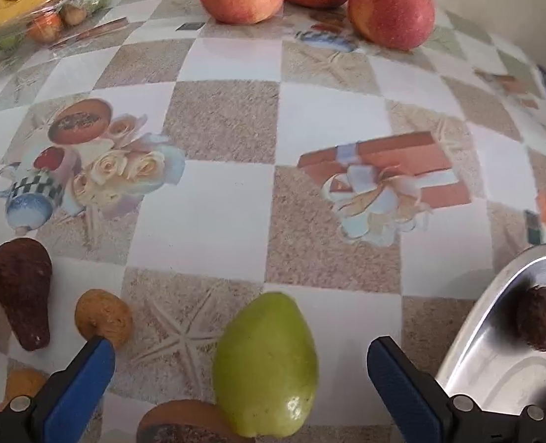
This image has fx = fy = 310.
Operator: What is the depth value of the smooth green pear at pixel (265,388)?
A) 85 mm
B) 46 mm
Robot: A
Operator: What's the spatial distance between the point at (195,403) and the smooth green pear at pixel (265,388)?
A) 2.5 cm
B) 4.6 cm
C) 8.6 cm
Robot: B
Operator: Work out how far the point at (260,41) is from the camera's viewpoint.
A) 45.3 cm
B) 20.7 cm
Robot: B
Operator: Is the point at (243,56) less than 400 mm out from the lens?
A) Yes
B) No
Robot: A
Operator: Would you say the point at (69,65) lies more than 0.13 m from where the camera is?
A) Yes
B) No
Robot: A
